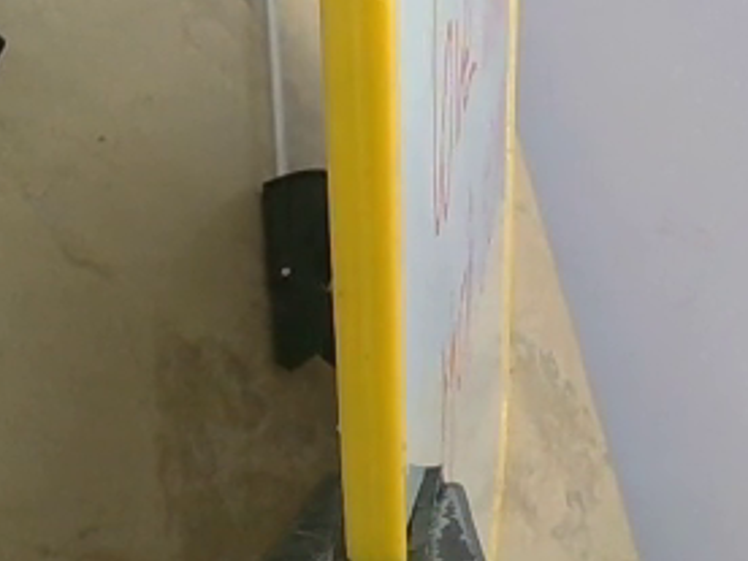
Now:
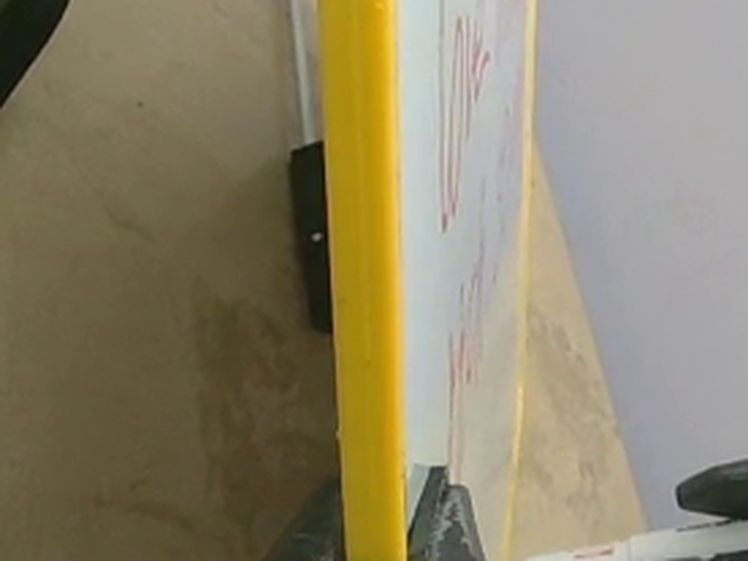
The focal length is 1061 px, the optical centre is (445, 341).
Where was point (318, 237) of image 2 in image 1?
[288, 270]
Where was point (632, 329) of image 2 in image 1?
[624, 354]
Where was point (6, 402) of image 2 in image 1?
out of view
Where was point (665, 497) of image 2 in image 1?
[657, 524]
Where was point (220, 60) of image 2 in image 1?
[190, 92]
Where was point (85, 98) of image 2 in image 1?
[42, 134]
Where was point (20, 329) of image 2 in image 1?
out of view
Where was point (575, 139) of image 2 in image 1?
[567, 162]
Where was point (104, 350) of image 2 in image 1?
[55, 394]
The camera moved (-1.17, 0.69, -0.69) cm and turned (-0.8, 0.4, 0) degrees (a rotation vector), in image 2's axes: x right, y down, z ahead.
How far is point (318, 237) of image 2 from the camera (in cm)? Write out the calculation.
In image 1: (288, 270)
Lens distortion: small
Corrected for the turn = (288, 270) rotated by (0.8, -0.4, 0) degrees = (280, 255)
Shift in x = 280 − 318 = -38 px
Pixels from centre = 280 − 445 = -165 px
Depth = (focal length × move right − pixels from centre × move ahead) / shift = (1061 × (-1.17) − (-165) × (-0.69)) / (-38) = (-1241.37 − 113.85) / (-38) = -1355.22 / (-38) = 35.7 cm
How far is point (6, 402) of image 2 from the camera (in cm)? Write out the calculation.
In image 1: out of view, so can't triangulate
Depth ≈ 22.7 cm
